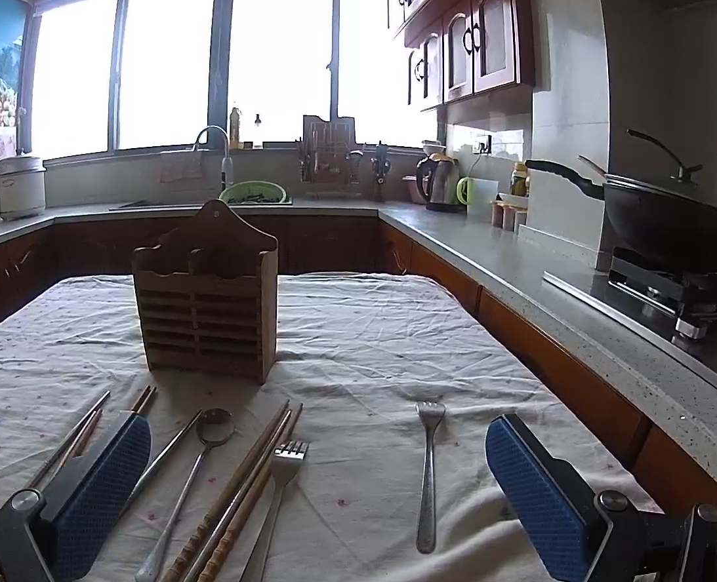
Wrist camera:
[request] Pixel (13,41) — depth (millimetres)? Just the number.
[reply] 1419
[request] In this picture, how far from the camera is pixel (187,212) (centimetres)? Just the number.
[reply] 148.4
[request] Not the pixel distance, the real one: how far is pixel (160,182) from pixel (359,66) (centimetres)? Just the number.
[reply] 132.3
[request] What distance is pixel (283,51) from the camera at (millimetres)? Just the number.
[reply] 2027
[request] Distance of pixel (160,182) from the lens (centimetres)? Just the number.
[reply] 193.5
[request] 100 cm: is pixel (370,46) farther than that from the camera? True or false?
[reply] true
